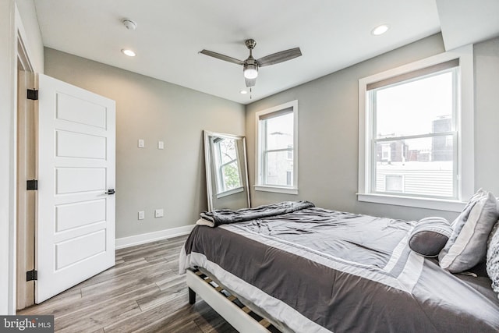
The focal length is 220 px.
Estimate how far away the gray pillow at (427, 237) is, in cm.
115.9
